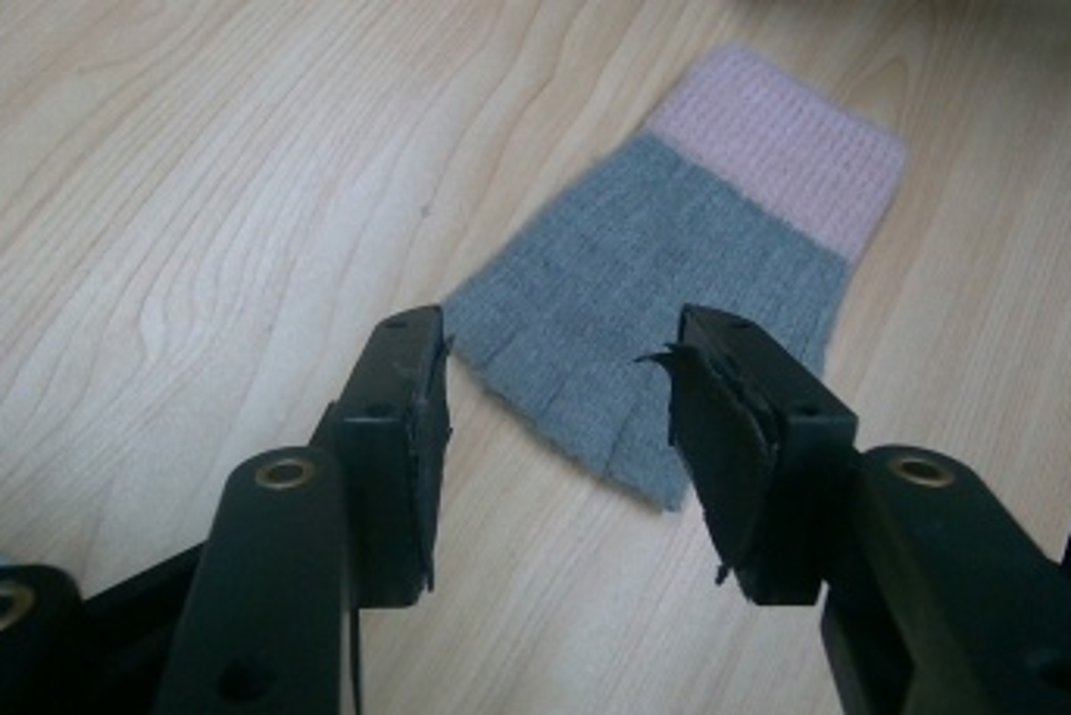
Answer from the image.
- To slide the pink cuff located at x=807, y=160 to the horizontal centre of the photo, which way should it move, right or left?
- left
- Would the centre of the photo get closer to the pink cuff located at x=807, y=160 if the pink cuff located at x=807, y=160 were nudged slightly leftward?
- yes
